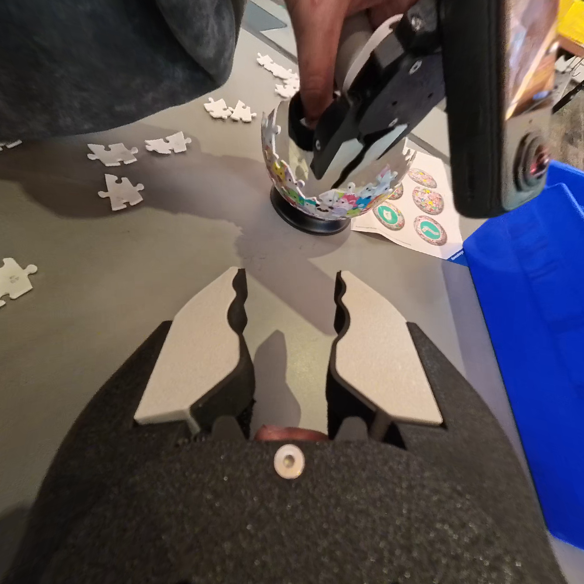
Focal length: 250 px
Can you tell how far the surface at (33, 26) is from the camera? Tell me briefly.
The surface at (33, 26) sits 0.130 m from the camera.

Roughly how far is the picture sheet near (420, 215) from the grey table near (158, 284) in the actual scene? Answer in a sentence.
The 3D distance between the picture sheet near (420, 215) and the grey table near (158, 284) comes to 0.301 m.

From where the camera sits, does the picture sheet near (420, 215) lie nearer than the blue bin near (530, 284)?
no

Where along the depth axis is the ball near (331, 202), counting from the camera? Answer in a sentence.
The range from the camera to the ball near (331, 202) is 0.187 m.

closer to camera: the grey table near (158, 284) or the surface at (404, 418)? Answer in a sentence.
Measured from the camera, the closer of the grey table near (158, 284) and the surface at (404, 418) is the surface at (404, 418).

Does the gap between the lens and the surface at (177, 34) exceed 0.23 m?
no

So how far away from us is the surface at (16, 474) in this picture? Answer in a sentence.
The estimated depth of the surface at (16, 474) from the camera is 0.121 m.

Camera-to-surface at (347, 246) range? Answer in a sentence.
From where the picture was taken, the surface at (347, 246) is about 0.250 m away.

